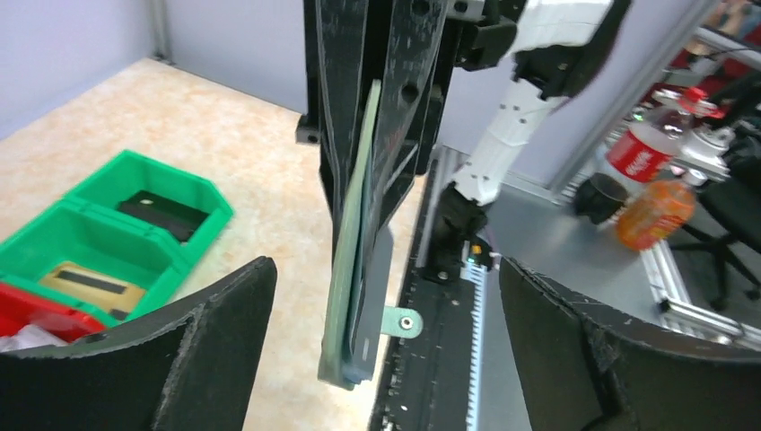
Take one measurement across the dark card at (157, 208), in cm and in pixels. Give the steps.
Physical span ≈ 11.7 cm
Edge pixels: (132, 195), (196, 229)
Apparent span = √((196 - 132)² + (229 - 195)²) = 72 px
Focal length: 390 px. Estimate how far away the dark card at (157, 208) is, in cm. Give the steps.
Depth = focal length × physical span / apparent span = 390 × 11.7 / 72 = 63.4 cm
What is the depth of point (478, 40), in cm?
25.0
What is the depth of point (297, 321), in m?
0.563
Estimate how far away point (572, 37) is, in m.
0.410
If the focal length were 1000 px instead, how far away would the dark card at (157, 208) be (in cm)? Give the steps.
Depth = focal length × physical span / apparent span = 1000 × 11.7 / 72 = 162.5 cm
